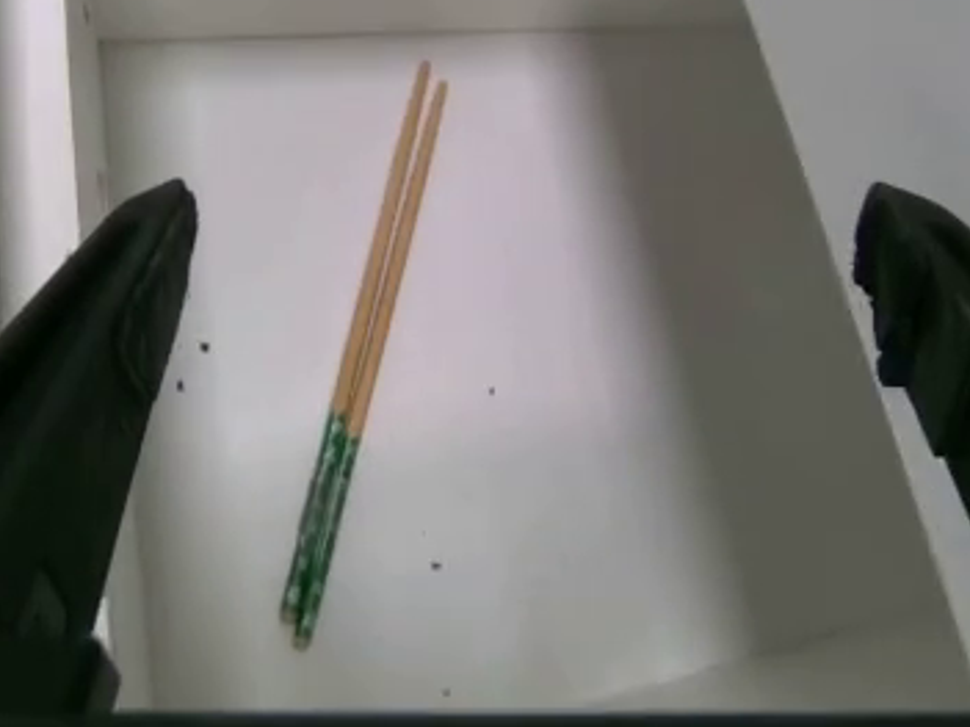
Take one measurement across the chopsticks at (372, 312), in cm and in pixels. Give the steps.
Physical size ≈ 23.3 cm
Edges: (293, 632), (433, 71)
Size in the image = √((433 - 293)² + (632 - 71)²) = 578 px
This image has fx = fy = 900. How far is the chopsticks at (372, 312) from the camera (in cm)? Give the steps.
Distance from the camera = focal length · physical size / size in the image = 900 · 23.3 / 578 = 36.3 cm
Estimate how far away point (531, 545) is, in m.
0.338
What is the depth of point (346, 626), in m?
0.315
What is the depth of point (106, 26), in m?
0.357
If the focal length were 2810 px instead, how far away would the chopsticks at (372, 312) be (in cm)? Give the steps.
Distance from the camera = focal length · physical size / size in the image = 2810 · 23.3 / 578 = 113.3 cm
